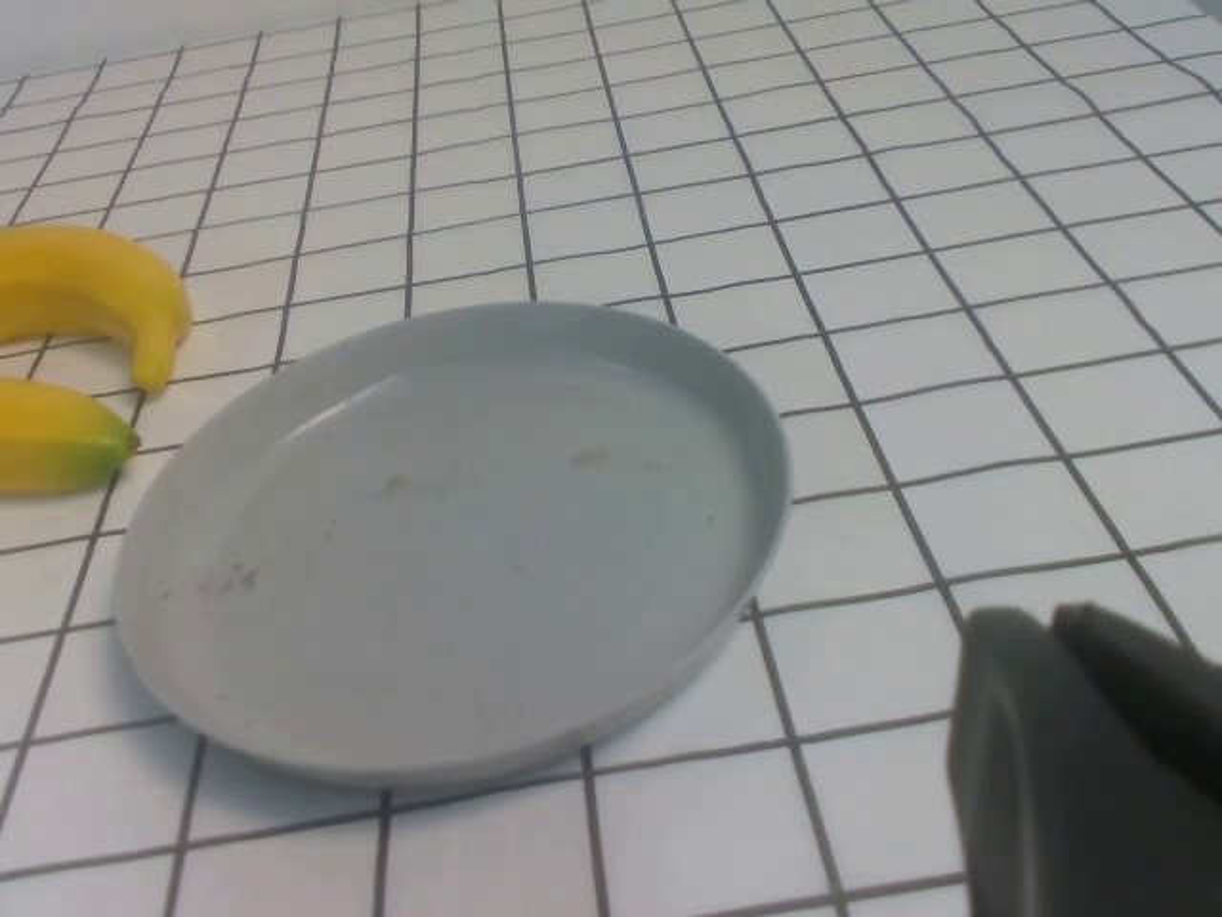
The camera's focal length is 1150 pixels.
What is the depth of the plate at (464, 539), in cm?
31.3
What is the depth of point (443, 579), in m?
0.328
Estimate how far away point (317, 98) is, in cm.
61.8
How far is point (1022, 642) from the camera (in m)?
0.105
